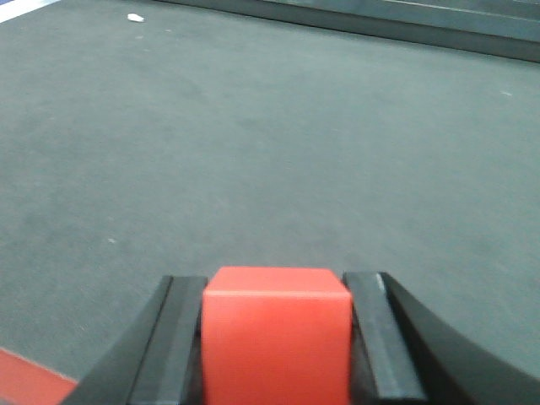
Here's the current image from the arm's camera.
Operator: When you look at this picture and think about how far things are from the camera, which would you say is nearer, the point at [432, 68] or the point at [157, 355]?
A) the point at [432, 68]
B) the point at [157, 355]
Robot: B
Operator: What's the length of the vector from the point at [176, 272] to the point at [461, 58]?
A) 8.2in
B) 4.4in
C) 15.5in
D) 29.1in
Robot: D
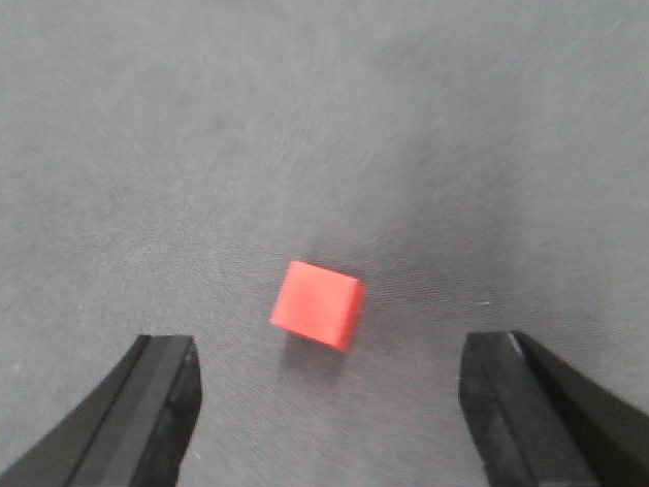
Operator: When you look at this picture and think about how far things are from the camera, which would you say is nearer, the point at [321, 442] or the point at [61, 282]?
A) the point at [321, 442]
B) the point at [61, 282]
Robot: A
Operator: What's the length of the vector from the point at [583, 189] to the point at [154, 36]?
A) 24.2in
B) 11.3in
C) 110.5in
D) 51.7in
Robot: B
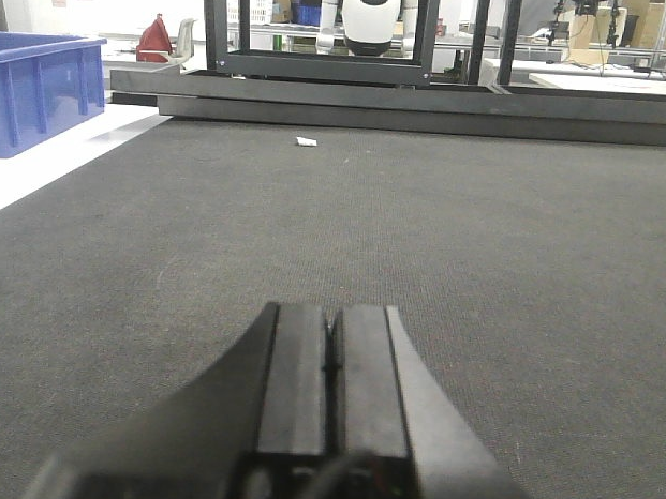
Operator: When you look at this picture and think about how far things are from the camera, which would you say is nearer, the point at [252, 129] or the point at [29, 273]?
A) the point at [29, 273]
B) the point at [252, 129]
Robot: A
Operator: What's the length of the vector from the point at [252, 129] to the point at [323, 474]?
A) 35.9in
B) 17.3in
C) 24.9in
Robot: A
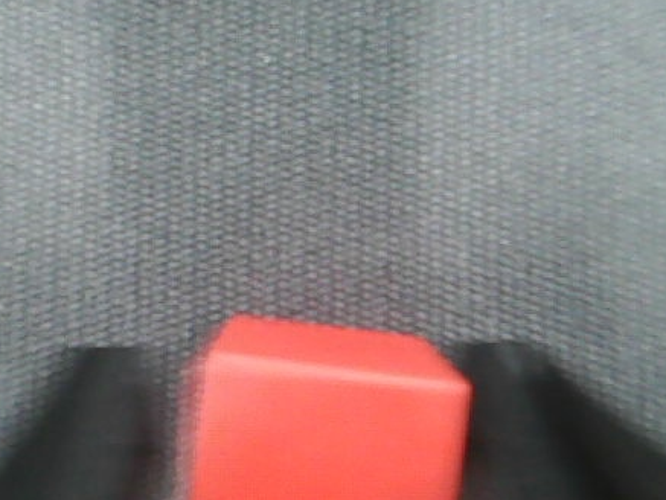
Operator: What's the length of the vector from the point at [665, 470] to the point at [526, 424]?
Robot: 0.7in.
